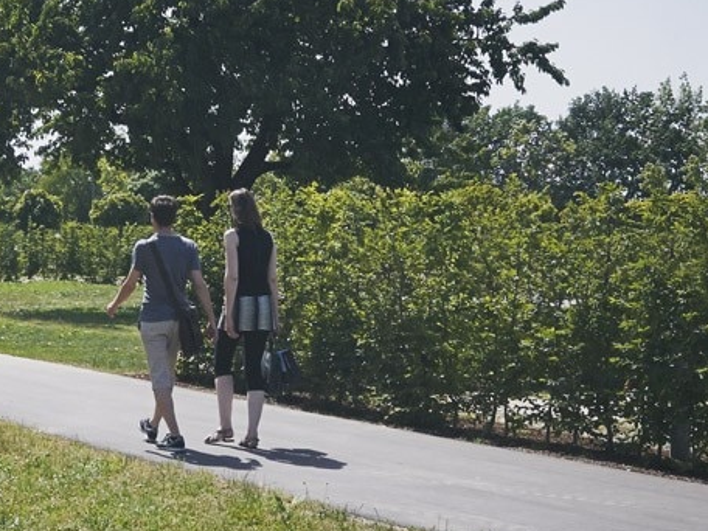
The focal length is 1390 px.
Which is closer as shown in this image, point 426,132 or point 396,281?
point 396,281

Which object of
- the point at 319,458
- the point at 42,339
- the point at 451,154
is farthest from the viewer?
the point at 451,154

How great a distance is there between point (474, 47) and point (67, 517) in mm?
30011

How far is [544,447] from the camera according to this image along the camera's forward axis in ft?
39.4

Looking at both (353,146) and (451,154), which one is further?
(451,154)

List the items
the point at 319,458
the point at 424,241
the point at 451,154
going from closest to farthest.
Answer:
the point at 319,458 → the point at 424,241 → the point at 451,154

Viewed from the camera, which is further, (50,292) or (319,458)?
(50,292)

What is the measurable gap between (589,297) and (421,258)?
206cm

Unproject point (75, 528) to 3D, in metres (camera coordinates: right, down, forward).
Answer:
(-1.48, 1.40, 7.37)

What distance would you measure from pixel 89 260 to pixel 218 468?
3879cm

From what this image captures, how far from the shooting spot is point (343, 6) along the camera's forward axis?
3237cm

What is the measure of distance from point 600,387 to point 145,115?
21956 millimetres

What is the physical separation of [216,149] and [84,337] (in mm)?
14003

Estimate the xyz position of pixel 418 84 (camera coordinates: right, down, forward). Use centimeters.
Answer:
(159, -459, 3559)

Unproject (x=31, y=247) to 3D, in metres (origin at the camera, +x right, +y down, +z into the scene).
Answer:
(-11.41, -0.60, 48.60)

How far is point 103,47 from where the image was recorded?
3300 cm

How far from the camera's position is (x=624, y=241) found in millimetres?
11533

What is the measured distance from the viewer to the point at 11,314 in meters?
28.2

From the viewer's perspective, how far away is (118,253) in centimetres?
4622

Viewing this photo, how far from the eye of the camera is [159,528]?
7547 millimetres

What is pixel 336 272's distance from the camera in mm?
14056

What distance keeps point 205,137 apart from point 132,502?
25.9 m

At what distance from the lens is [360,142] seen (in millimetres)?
34850
